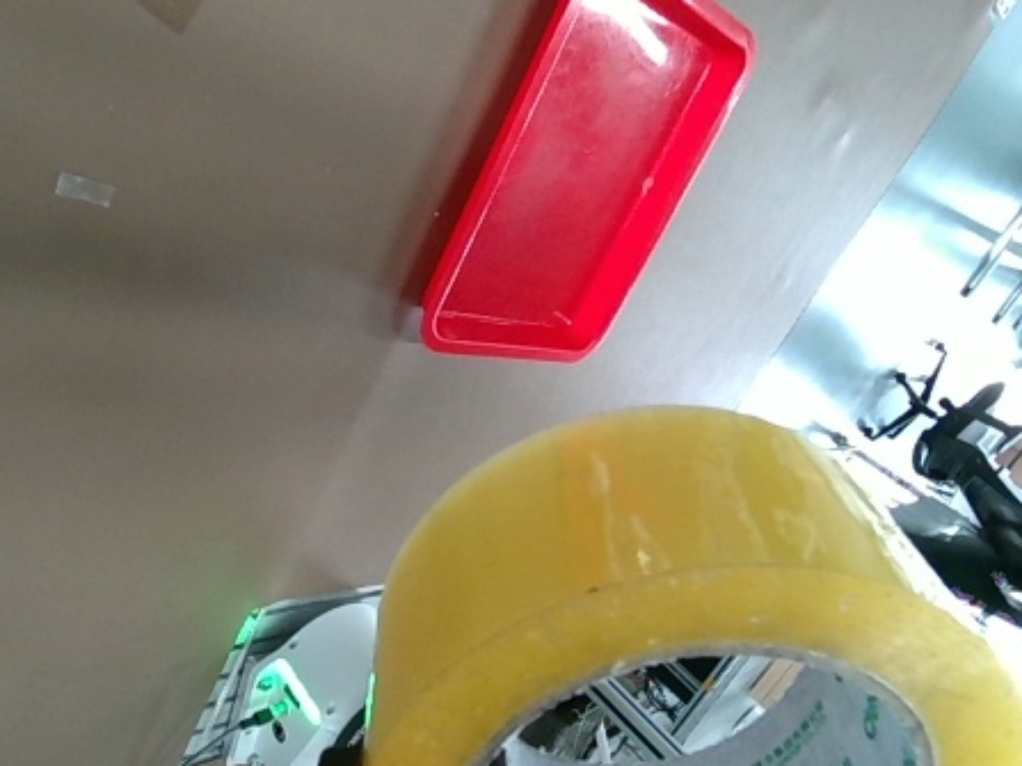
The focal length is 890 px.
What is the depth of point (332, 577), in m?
0.91
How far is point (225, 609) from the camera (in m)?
0.82
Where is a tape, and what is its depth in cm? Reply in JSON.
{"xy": [618, 543], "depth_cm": 12.3}
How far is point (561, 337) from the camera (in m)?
0.90
